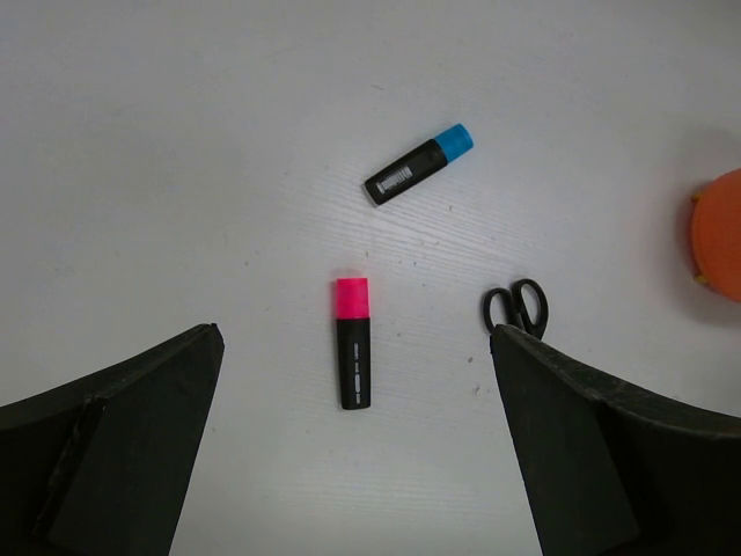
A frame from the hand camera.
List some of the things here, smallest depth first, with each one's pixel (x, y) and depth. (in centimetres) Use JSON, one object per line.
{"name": "pink highlighter", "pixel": [352, 302], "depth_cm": 35.7}
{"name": "blue highlighter", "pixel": [437, 153], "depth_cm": 38.7}
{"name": "black scissors", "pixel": [516, 314], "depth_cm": 40.7}
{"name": "orange round container", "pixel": [716, 221], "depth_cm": 43.8}

